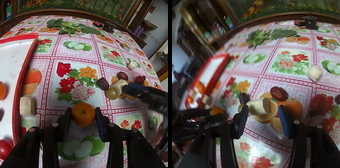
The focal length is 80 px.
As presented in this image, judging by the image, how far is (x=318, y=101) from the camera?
3.30 inches

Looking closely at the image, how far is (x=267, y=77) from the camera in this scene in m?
0.180

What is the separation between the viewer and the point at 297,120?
0.251ft

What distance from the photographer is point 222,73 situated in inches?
11.32

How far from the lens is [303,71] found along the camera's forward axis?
0.147 meters

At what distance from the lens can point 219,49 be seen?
0.496 meters

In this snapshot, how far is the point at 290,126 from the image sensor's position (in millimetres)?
68

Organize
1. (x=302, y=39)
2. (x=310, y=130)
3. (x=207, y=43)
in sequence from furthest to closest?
1. (x=207, y=43)
2. (x=302, y=39)
3. (x=310, y=130)

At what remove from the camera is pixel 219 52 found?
469mm

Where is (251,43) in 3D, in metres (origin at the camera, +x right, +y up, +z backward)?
(-0.022, 0.168, -0.302)

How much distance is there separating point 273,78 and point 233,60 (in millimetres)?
200

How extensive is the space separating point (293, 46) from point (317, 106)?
192 millimetres

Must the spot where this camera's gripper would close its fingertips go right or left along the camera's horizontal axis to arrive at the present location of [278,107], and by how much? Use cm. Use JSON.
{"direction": "right", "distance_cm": 2.7}

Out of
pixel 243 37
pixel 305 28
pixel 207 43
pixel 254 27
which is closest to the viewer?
pixel 305 28

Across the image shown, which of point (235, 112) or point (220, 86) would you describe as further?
point (220, 86)

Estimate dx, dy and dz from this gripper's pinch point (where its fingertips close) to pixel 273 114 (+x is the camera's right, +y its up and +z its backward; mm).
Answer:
(19, -14, -2)

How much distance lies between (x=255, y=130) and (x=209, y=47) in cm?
232.3

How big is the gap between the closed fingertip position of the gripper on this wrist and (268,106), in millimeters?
12

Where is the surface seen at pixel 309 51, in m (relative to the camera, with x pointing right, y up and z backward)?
(0.143, 0.089, -0.169)

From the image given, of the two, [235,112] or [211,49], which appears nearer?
[235,112]

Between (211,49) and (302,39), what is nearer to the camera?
(302,39)

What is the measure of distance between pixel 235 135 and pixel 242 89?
13.5cm

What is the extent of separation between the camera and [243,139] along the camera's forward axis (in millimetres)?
124

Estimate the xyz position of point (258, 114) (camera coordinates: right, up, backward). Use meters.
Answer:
(0.004, -0.053, -0.129)

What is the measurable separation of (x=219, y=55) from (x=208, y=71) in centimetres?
10.9

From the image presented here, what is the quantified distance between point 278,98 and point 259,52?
17.8 cm

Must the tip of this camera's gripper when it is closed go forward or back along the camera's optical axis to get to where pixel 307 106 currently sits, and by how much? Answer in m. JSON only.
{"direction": "back", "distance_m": 0.018}
